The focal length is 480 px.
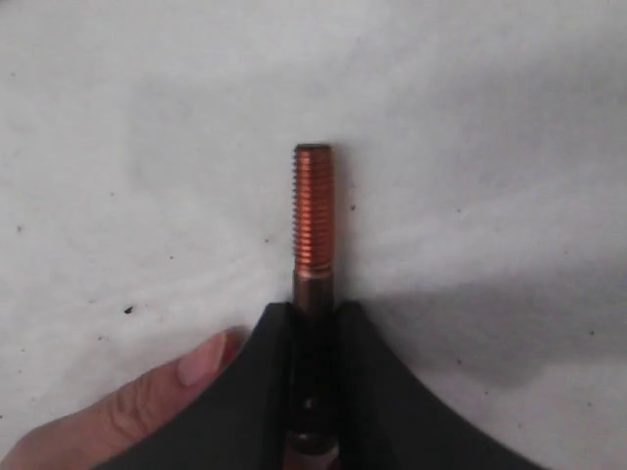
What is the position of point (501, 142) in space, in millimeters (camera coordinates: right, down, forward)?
(38, -15, 101)

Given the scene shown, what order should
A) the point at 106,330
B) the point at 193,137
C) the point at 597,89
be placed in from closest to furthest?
1. the point at 597,89
2. the point at 193,137
3. the point at 106,330

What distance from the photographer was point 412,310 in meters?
0.11

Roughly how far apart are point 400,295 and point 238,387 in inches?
1.82

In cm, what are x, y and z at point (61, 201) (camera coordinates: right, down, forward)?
(-7.2, -0.4, 13.5)

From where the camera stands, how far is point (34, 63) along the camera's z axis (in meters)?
0.13

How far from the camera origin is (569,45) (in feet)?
0.31

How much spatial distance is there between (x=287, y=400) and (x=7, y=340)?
10.4cm

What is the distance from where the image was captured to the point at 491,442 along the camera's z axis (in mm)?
70

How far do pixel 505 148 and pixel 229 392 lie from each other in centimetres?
7.3

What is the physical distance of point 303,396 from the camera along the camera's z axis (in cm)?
11.1

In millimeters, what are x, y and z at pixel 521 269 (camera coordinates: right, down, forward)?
(44, 12, 106)

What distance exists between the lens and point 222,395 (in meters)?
0.08

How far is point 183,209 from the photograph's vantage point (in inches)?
4.93

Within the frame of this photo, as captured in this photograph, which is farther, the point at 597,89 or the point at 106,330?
the point at 106,330

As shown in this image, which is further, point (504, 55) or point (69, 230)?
point (69, 230)

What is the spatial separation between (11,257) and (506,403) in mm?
143

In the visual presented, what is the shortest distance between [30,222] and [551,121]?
13.8 cm

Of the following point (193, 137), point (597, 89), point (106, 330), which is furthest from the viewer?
point (106, 330)

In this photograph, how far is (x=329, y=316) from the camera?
4.42 inches

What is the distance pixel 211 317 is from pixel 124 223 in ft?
0.11

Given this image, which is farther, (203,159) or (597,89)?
(203,159)

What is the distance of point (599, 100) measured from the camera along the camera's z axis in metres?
0.10
